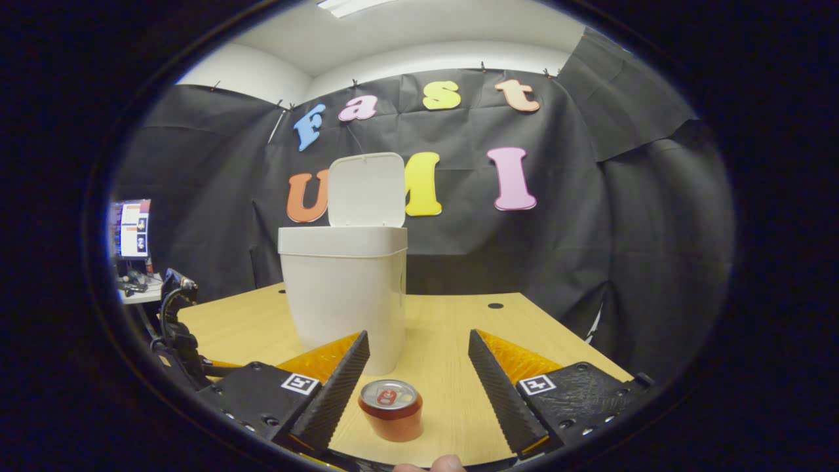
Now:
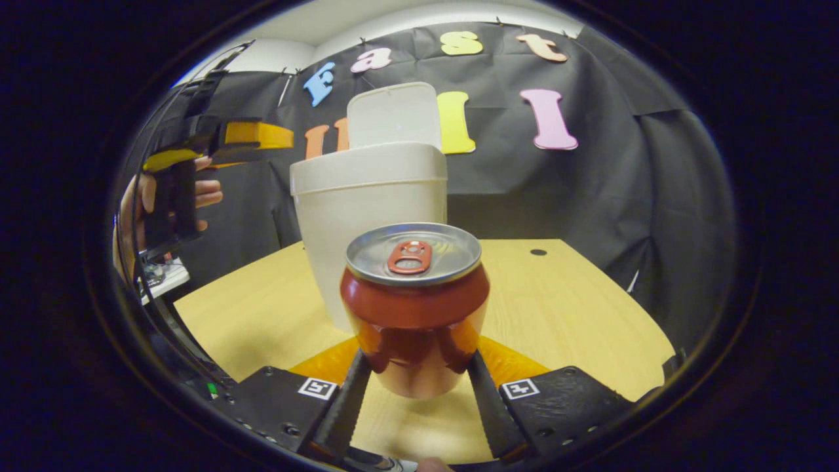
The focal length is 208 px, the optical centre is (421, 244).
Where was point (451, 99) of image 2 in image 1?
[423, 161]
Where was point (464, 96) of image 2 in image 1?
[435, 157]
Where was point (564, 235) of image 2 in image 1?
[522, 288]
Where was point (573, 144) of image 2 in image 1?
[531, 203]
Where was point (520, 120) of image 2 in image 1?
[484, 181]
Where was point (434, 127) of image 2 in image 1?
[399, 199]
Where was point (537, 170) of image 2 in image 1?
[497, 231]
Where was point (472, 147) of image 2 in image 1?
[438, 209]
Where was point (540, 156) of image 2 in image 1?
[500, 217]
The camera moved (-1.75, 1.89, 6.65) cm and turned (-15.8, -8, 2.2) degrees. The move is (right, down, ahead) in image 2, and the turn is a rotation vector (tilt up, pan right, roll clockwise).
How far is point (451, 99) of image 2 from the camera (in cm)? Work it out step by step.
Same point in image 1: (423, 161)
Lens distortion: too large to triangulate
Estimated depth ≈ 60.9 cm
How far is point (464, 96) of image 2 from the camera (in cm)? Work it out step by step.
Same point in image 1: (435, 157)
Lens distortion: too large to triangulate
Estimated depth ≈ 58.9 cm
